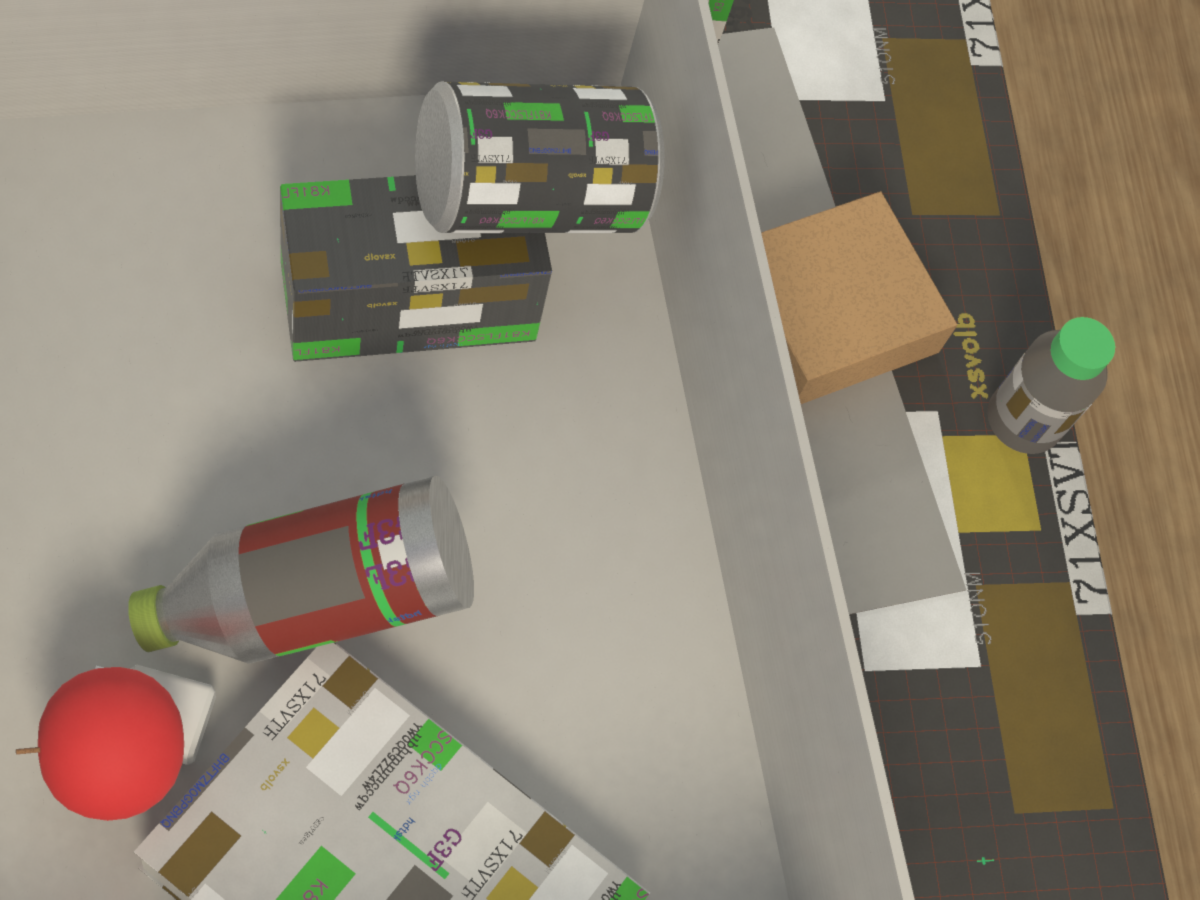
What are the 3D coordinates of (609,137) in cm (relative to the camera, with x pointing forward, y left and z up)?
(96.0, -0.5, 15.3)

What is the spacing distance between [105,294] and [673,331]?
0.305m

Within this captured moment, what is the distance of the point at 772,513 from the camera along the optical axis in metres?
0.924

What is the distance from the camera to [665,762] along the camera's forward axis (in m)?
0.978

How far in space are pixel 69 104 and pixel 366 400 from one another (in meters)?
0.234

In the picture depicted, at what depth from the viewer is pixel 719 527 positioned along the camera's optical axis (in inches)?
40.16

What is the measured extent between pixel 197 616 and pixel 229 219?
0.839 ft

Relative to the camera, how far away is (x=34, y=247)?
104.1 centimetres

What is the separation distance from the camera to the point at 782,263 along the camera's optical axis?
3.509 ft

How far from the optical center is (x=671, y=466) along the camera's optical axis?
3.430 feet

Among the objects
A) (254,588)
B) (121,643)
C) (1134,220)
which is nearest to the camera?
(254,588)

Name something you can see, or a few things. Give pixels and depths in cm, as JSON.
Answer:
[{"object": "box", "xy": [400, 274], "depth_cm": 98.3}]

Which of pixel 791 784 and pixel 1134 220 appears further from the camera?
pixel 1134 220

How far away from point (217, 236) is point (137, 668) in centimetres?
25.2

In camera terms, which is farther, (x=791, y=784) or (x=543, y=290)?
(x=543, y=290)

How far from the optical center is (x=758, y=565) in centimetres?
95.6

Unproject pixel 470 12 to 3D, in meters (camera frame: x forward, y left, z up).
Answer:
(1.053, 0.070, 0.235)

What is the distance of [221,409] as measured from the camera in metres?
1.019
